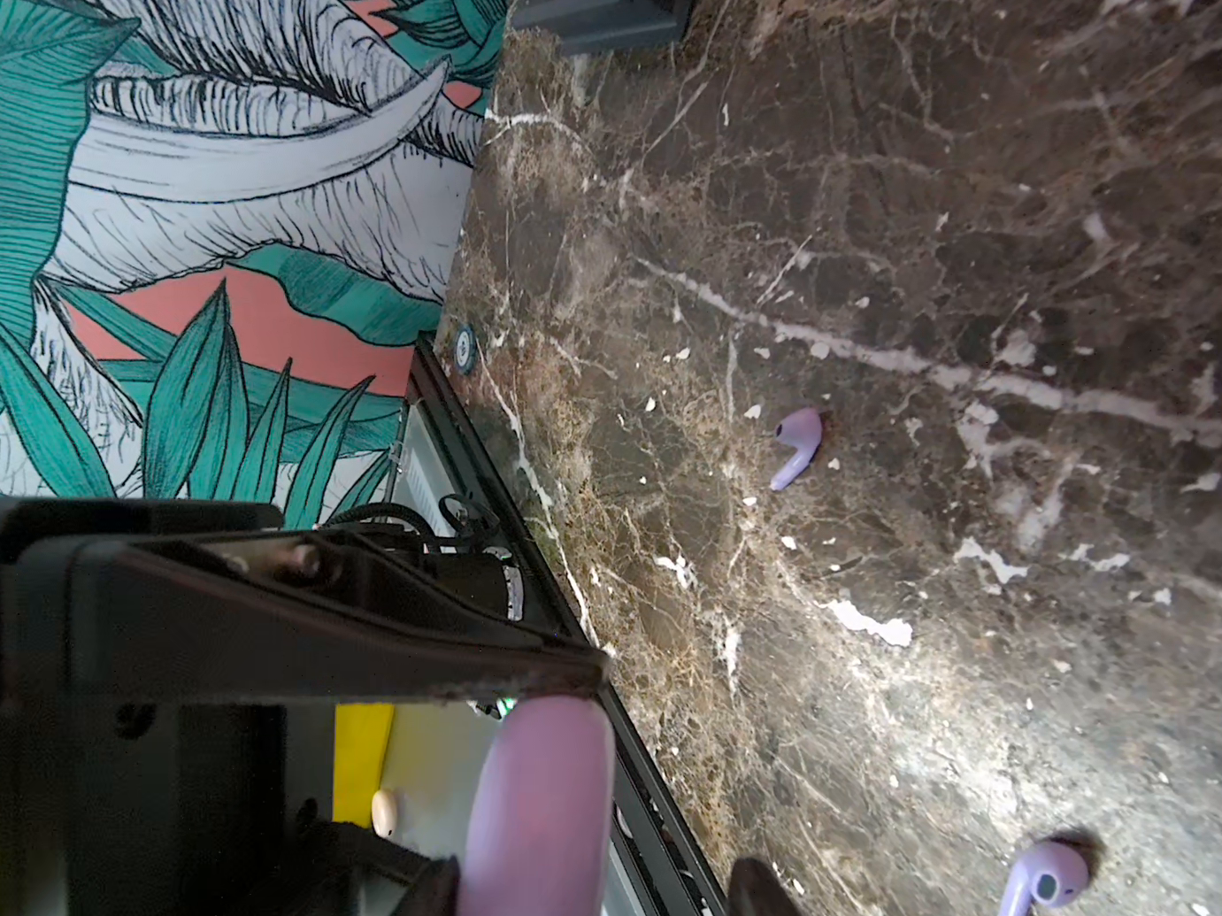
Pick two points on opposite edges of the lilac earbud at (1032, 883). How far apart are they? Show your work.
Real size: about 2.5 cm
Opposite edges: (1002, 900), (1083, 857)
Size in the image = sqrt((1083 - 1002)^2 + (900 - 857)^2) = 92 px
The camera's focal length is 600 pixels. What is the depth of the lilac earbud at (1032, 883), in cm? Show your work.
Distance = focal length * real size / size in the image = 600 * 2.5 / 92 = 16.3 cm
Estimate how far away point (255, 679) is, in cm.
9.3
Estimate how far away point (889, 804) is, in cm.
20.7
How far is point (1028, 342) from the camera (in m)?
0.172
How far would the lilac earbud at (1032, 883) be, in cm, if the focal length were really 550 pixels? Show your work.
Distance = focal length * real size / size in the image = 550 * 2.5 / 92 = 14.9 cm
